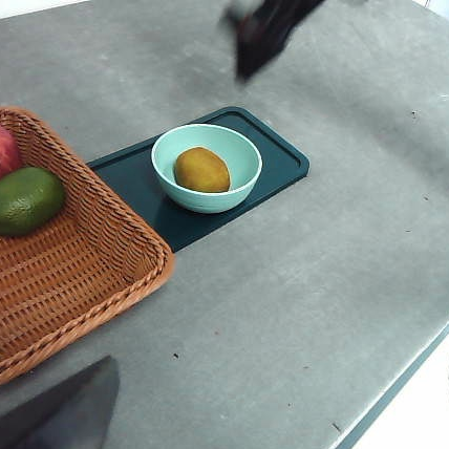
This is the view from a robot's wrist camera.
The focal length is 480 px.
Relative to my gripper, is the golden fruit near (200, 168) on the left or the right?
Left.
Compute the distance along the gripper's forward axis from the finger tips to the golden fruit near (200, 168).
16.7 inches.
